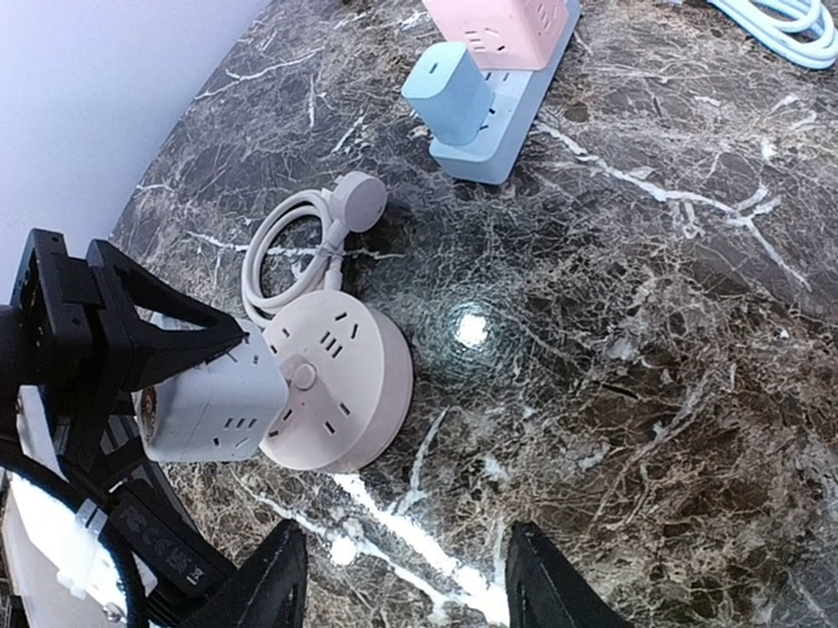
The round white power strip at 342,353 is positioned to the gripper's left.
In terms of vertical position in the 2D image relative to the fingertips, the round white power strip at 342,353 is further up.
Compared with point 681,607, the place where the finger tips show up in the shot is higher.
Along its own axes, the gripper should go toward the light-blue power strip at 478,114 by 4 cm to the right and 9 cm up.
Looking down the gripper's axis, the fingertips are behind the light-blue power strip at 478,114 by 19 cm.
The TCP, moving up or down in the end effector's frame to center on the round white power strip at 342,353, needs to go 3 cm down.
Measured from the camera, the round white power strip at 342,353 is 23 cm away.
